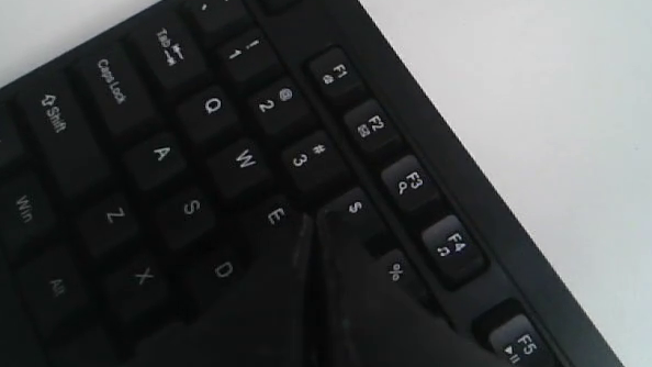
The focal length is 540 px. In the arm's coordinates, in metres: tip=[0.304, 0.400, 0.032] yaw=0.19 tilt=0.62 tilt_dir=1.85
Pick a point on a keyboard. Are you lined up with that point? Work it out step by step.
Keyboard: pixel (127, 175)
Spot straight below the gripper: (315, 279)
Offset right in the picture ≈ -0.054 m
Offset up in the picture ≈ 0.028 m
Picture right, in the arm's axes = (cos(yaw), sin(yaw)) = (cos(0.19), sin(0.19)) = (0.982, 0.189)
Picture up, in the arm's axes = (-sin(yaw), cos(yaw)) = (-0.189, 0.982)
Move = offset right × picture right + offset up × picture up = -0.054 × (0.982, 0.189) + 0.028 × (-0.189, 0.982) = (-0.058, 0.017) m
New position = tip + move = (0.304, 0.400) + (-0.058, 0.017) = (0.246, 0.417) m
Distance to move = √((-0.058)² + 0.017²) = 0.060 m
Lined up (within 0.02 m)? 0.060 ≥ 0.02, so no
